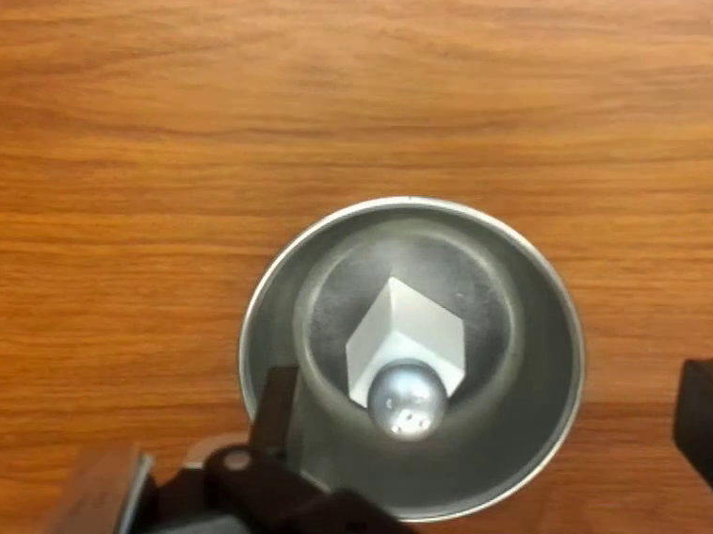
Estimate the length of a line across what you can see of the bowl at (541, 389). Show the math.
Actual size ≈ 11.8 cm
Edge pixels: (259, 283), (571, 425)
Size in the image = √((571 − 259)² + (425 − 283)²) = 343 px
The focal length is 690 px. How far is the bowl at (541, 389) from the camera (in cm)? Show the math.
Depth = focal length × actual size / size in the image = 690 × 11.8 / 343 = 23.7 cm
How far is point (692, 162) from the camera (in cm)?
26.1
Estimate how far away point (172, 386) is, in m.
0.30
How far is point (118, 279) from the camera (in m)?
0.29
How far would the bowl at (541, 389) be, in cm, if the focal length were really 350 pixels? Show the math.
Depth = focal length × actual size / size in the image = 350 × 11.8 / 343 = 12.0 cm
